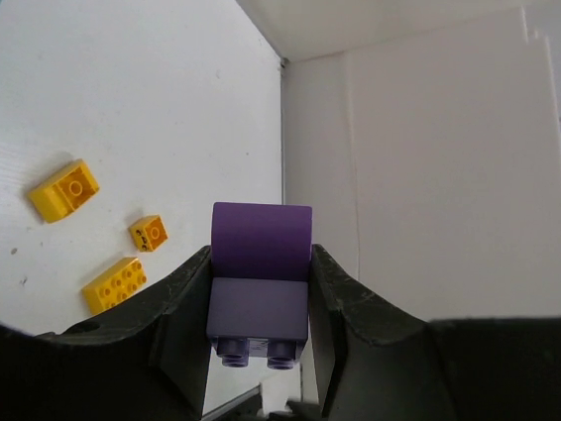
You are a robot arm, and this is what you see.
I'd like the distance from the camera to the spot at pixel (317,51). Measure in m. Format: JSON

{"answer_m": 0.950}

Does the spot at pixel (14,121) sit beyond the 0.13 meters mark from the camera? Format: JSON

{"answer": true}

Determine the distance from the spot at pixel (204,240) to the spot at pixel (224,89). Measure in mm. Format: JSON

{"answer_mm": 263}

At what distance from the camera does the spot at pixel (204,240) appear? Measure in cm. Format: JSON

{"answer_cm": 56.8}

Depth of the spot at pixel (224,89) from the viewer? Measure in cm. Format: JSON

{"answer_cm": 65.4}

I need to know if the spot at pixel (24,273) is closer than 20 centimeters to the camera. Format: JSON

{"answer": false}

